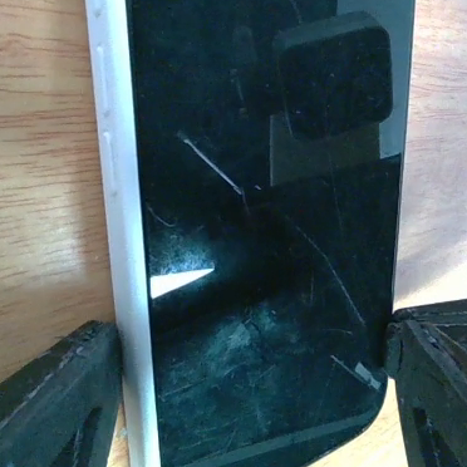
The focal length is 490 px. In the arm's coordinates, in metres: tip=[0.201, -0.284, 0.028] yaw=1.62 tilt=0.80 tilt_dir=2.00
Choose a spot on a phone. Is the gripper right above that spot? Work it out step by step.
Phone: pixel (251, 0)
Spot straight below the gripper: (223, 330)
Gap right in the image ≈ 0.006 m
Gap up in the image ≈ 0.067 m
Image right, in the arm's axes = (cos(yaw), sin(yaw)) = (cos(1.62), sin(1.62)) = (-0.049, 0.999)
Image up, in the arm's axes = (-sin(yaw), cos(yaw)) = (-0.999, -0.049)
Move = gap right * image right + gap up * image up = 0.006 * (-0.049, 0.999) + 0.067 * (-0.999, -0.049) = (-0.067, 0.003) m
New position = tip + move = (0.201, -0.284) + (-0.067, 0.003) = (0.134, -0.281) m
Distance to move = sqrt((-0.067)^2 + 0.003^2) = 0.067 m
Lined up (within 0.02 m)? 0.067 >= 0.02, so no
